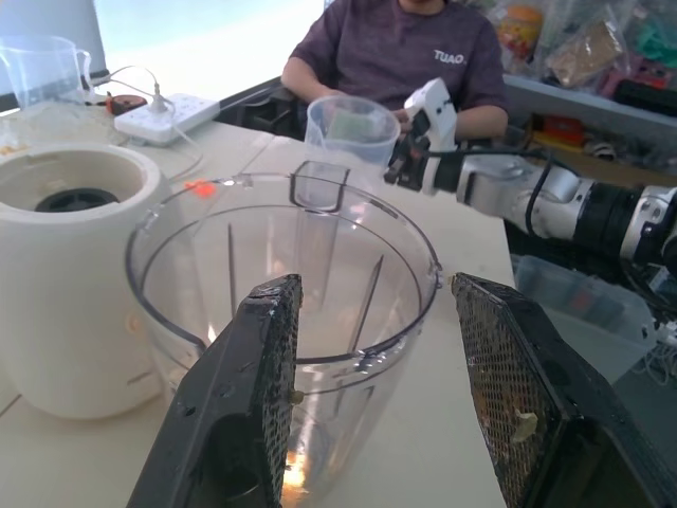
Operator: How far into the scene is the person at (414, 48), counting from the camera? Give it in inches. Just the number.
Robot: 39.8
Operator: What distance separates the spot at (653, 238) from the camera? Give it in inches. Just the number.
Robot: 13.4
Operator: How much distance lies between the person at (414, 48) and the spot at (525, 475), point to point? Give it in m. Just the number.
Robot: 1.099
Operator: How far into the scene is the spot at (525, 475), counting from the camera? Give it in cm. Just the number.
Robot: 6.6
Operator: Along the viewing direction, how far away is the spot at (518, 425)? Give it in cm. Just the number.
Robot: 6.8
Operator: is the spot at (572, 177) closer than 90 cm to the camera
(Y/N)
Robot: Y.
